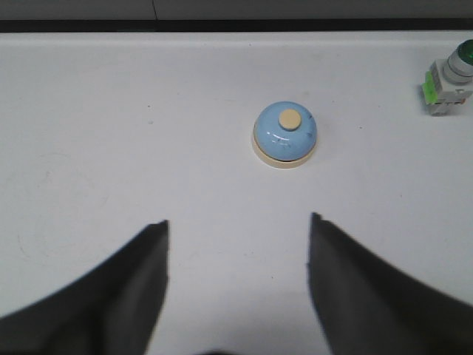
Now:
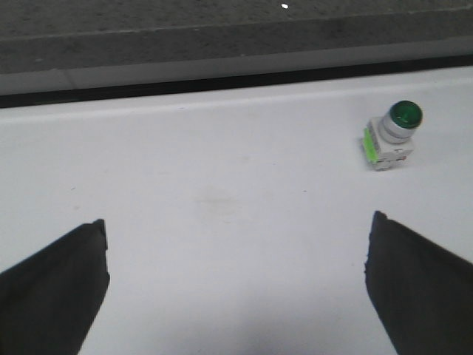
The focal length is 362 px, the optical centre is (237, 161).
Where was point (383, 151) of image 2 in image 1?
[444, 90]
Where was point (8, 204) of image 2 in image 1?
[94, 113]
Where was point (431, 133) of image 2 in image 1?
out of view
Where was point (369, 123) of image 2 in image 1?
[433, 65]
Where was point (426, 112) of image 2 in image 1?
out of view
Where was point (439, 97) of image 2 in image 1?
out of view
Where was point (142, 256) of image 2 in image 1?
[210, 168]
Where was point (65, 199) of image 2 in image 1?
[143, 114]
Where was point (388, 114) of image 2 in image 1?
[455, 52]
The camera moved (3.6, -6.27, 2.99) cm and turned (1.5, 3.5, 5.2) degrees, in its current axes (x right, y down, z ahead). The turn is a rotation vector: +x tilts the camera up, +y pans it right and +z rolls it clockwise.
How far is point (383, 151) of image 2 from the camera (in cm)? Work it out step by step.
Match in image 1: (444, 90)
Lens distortion: small
Corrected for the turn = (444, 90) rotated by (-1.5, -3.5, -5.2) degrees = (408, 85)
Disparity in y = 85 − 151 = -66 px
Pixels from centre = 85 − 161 = -76 px
Depth = (focal length × move down − pixels from centre × move ahead) ÷ disparity = (362 × (-6.27) − (-76) × 2.99) ÷ (-66) = (-2269.74 − (-227.24)) ÷ (-66) = -2042.5 ÷ (-66) = 30.9 cm
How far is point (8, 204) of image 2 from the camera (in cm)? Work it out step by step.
Match in image 1: (94, 113)
Lens distortion: small
Corrected for the turn = (94, 113) rotated by (-1.5, -3.5, -5.2) degrees = (65, 136)
Disparity in y = 136 − 204 = -68 px
Pixels from centre = 136 − 161 = -25 px
Depth = (focal length × move down − pixels from centre × move ahead) ÷ disparity = (362 × (-6.27) − (-25) × 2.99) ÷ (-68) = (-2269.74 − (-74.75)) ÷ (-68) = -2194.99 ÷ (-68) = 32.3 cm
